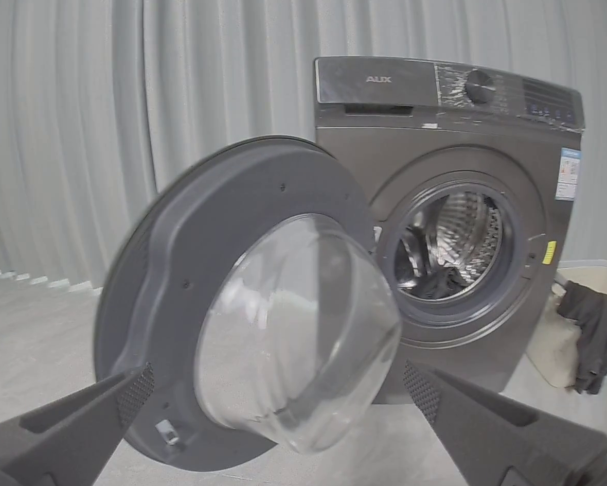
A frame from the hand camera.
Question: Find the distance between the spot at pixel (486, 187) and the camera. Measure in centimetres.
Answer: about 46.8cm

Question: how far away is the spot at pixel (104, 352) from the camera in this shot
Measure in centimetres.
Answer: about 16.7cm

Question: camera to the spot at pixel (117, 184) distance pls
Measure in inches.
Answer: about 38.6in

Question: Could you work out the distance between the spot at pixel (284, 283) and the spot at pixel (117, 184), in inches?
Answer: about 44.0in

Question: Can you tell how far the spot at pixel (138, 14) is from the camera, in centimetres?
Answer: about 70.7cm

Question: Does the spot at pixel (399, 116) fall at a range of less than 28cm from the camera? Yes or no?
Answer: no

